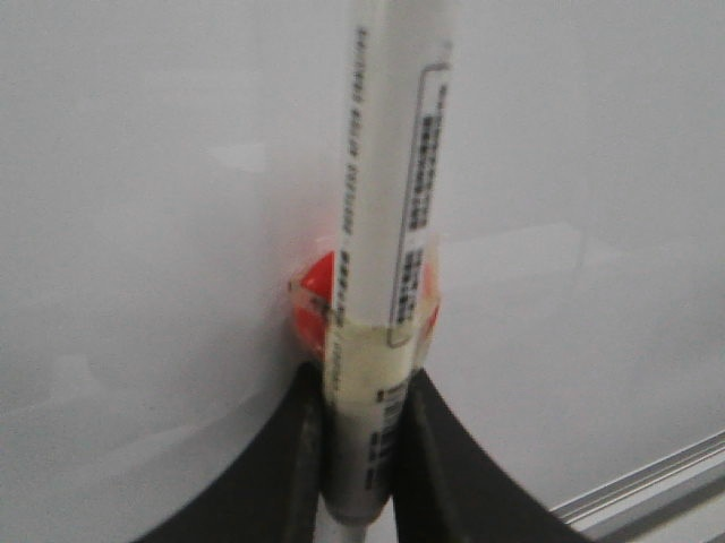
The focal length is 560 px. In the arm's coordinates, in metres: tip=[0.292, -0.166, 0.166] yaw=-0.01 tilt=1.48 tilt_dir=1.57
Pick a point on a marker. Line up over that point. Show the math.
Marker: at (401, 36)
Spot straight below the gripper: (361, 406)
Gap right in the picture ≈ 0.007 m
Gap up in the picture ≈ -0.007 m (as if seen from straight overhead; perspective puts the point's pixel above the landing spot)
Picture right, in the arm's axes = (cos(yaw), sin(yaw)) = (cos(-0.01), sin(-0.01)) = (1.000, -0.010)
Picture up, in the arm's axes = (-sin(yaw), cos(yaw)) = (0.010, 1.000)
Move = gap right × picture right + gap up × picture up = 0.007 × (1.000, -0.010) + (-0.007) × (0.010, 1.000) = (0.007, -0.007) m
Goal = tip + move = (0.292, -0.166) + (0.007, -0.007) = (0.299, -0.173) m
Length of the move = √(0.007² + (-0.007)²) = 0.010 m
Lined up before moving (within 0.02 m)? 0.010 < 0.02, so yes
